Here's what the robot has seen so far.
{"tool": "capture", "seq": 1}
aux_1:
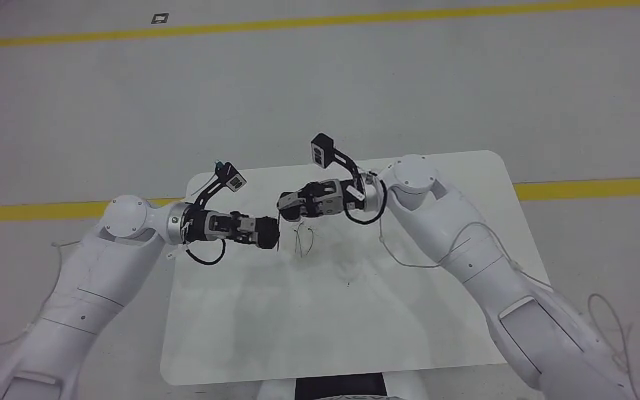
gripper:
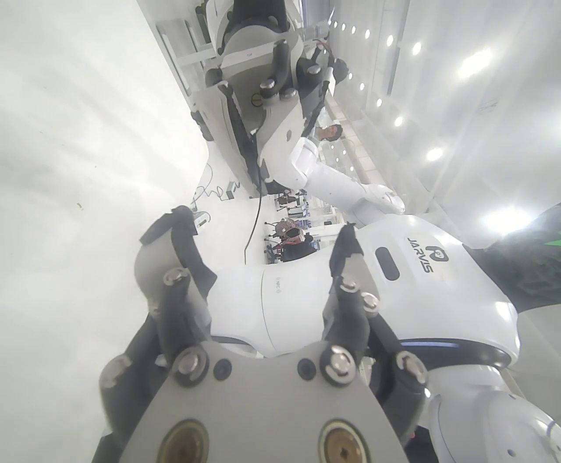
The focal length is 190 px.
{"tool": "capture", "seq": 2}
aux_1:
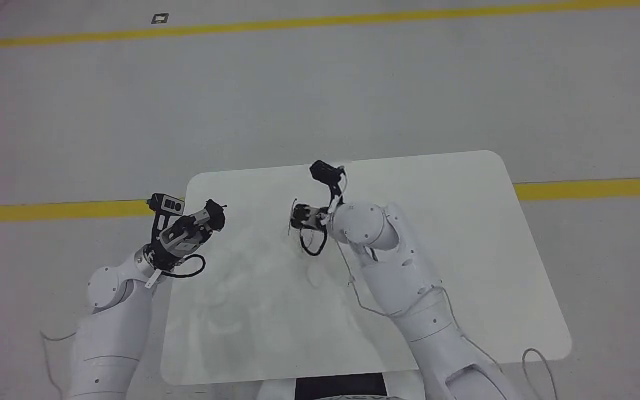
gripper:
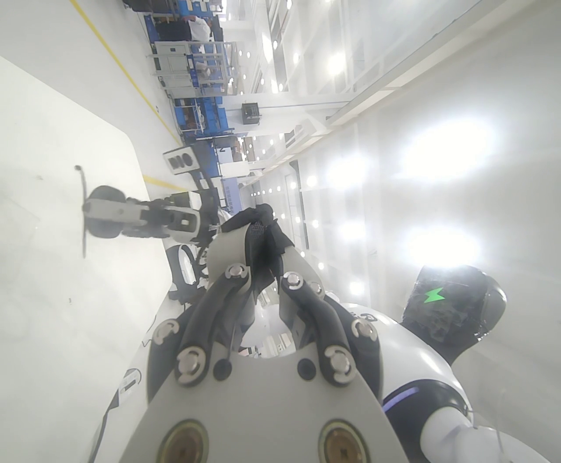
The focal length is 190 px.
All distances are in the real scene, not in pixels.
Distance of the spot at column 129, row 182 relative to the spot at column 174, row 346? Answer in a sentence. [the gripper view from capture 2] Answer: Measured point to point, the spot at column 174, row 346 and the spot at column 129, row 182 are 74.9cm apart.
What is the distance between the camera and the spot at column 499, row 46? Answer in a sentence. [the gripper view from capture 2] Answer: Relative to the camera, the spot at column 499, row 46 sits at a depth of 263.4cm.
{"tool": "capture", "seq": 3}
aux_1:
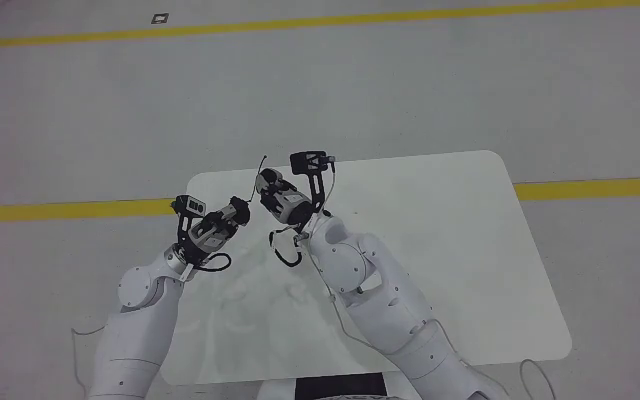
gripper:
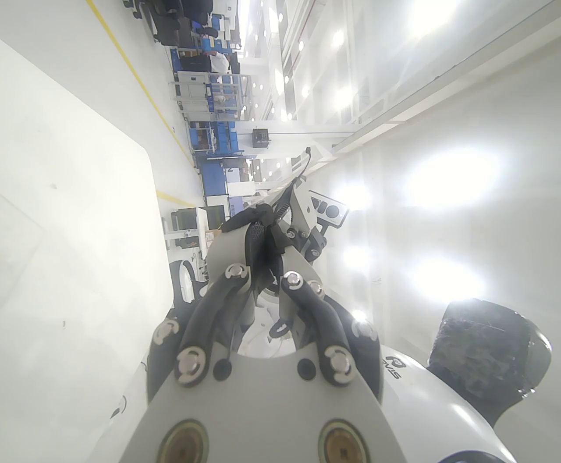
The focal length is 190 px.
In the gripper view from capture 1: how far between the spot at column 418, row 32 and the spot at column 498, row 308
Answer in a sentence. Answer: Measured point to point, the spot at column 418, row 32 and the spot at column 498, row 308 are 622.0cm apart.
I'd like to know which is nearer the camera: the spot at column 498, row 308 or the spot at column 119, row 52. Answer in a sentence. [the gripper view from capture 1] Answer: Looking at the spot at column 498, row 308 and the spot at column 119, row 52, what sits nearer the lens is the spot at column 498, row 308.
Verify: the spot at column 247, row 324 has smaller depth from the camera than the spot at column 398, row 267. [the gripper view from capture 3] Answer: yes
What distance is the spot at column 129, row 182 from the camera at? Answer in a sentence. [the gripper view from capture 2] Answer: The estimated depth of the spot at column 129, row 182 from the camera is 64.7cm.
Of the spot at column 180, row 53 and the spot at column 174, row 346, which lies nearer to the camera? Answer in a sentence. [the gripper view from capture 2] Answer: Comparing how far the spot at column 180, row 53 and the spot at column 174, row 346 are from the camera, the nearer is the spot at column 174, row 346.
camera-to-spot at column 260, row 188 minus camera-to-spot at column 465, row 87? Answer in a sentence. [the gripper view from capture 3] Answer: How much farther the spot at column 260, row 188 is than the spot at column 465, row 87 from the camera: 459.4cm.
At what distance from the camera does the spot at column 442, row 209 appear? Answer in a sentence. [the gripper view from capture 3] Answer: Along the camera's viewing axis, the spot at column 442, row 209 is 267.1cm out.
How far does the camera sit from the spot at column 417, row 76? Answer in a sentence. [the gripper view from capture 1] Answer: As far as I can tell, the spot at column 417, row 76 is 425.0cm from the camera.
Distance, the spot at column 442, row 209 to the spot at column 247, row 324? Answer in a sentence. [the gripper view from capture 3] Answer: A straight line from the spot at column 442, row 209 to the spot at column 247, row 324 would be 350.5cm long.
